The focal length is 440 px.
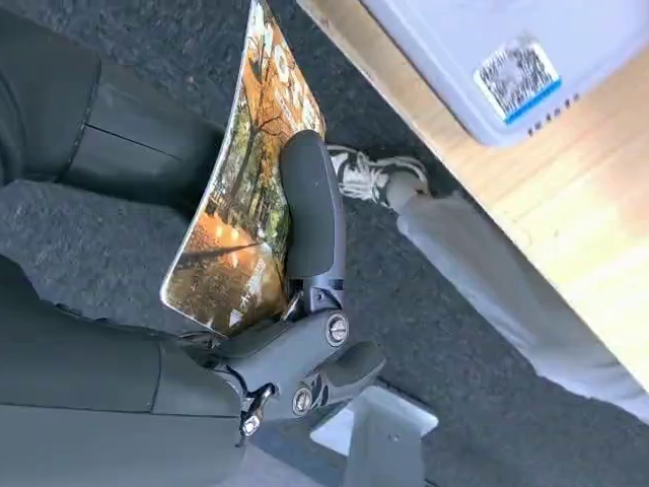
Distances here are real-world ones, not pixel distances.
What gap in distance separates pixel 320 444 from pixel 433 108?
152.0cm

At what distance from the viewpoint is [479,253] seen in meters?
0.70

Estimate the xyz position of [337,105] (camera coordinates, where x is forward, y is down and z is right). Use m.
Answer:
(0.922, -0.289, 0.025)

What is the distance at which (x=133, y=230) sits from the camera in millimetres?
1072

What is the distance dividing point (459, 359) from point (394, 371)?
190 millimetres

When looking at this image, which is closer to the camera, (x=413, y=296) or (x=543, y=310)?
(x=543, y=310)

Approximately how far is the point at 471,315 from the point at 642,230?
40.95 inches

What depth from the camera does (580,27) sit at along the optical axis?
0.15m

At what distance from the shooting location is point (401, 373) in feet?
4.38

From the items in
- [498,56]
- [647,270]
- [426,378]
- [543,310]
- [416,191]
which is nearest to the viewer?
[498,56]

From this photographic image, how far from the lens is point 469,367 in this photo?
4.342 ft

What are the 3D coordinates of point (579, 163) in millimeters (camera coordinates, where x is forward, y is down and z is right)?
(209, -36, 116)

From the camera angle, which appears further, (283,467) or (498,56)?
(283,467)

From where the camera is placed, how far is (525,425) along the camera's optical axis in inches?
57.60

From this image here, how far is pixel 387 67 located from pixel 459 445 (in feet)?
5.23

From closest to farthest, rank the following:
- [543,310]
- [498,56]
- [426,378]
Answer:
[498,56], [543,310], [426,378]

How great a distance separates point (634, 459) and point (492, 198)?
1821 mm

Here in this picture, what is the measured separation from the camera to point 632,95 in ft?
0.64

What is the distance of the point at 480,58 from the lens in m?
0.16

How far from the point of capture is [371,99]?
921mm

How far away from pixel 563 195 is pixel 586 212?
1.6 cm

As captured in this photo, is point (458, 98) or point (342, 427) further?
point (342, 427)

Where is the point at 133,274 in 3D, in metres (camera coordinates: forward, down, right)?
(1.142, 0.083, -0.516)
